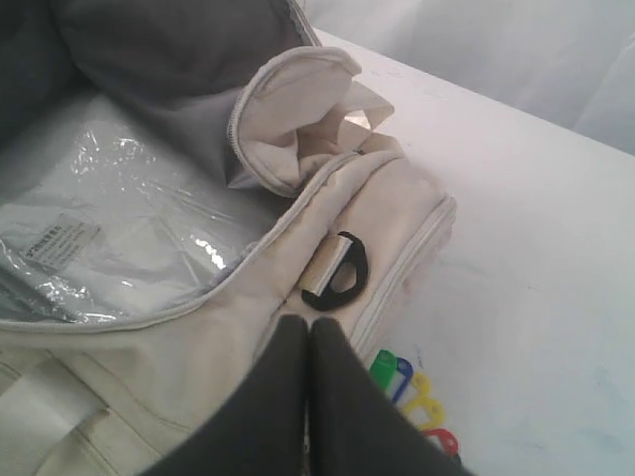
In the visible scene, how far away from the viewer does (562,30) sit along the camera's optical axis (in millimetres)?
626

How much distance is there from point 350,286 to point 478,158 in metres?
0.337

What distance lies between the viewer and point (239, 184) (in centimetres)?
35.6

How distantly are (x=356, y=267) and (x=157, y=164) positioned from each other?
204 mm

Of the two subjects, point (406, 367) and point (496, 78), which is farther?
point (496, 78)

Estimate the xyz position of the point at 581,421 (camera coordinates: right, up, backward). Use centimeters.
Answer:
(20.8, -14.5, -42.9)

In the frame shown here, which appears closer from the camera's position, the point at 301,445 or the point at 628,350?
the point at 301,445

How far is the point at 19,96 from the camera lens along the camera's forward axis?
391 mm

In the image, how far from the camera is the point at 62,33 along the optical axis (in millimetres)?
390

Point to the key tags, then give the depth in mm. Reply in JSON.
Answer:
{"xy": [409, 385], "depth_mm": 424}

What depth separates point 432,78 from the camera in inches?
25.54

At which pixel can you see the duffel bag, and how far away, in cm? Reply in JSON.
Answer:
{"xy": [182, 379], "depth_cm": 25.7}

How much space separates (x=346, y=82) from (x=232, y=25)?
0.094 metres

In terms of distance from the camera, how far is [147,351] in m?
0.250

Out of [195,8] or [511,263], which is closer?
[195,8]

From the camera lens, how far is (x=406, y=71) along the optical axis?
651 millimetres

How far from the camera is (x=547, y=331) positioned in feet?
1.545

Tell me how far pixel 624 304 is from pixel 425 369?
0.209 m

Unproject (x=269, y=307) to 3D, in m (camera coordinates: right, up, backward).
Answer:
(-0.026, -0.038, -0.291)
